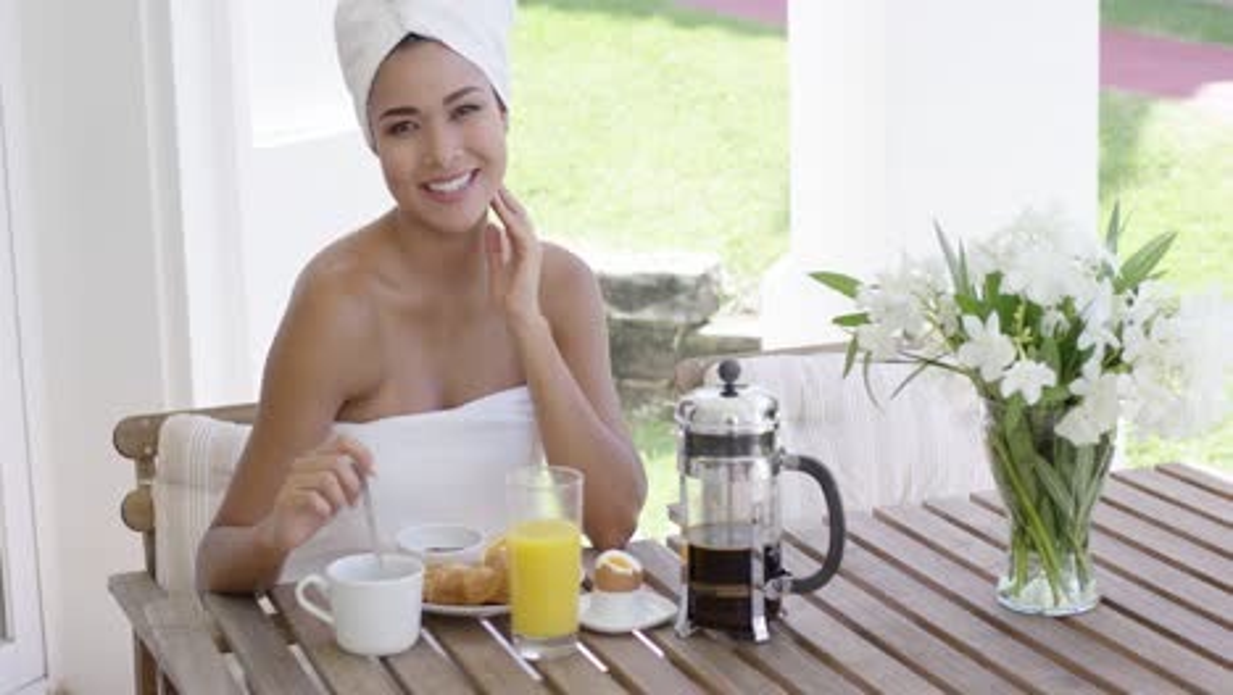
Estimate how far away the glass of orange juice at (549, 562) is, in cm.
225.5
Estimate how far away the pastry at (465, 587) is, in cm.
232.6
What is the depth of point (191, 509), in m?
2.672
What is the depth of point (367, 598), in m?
2.233
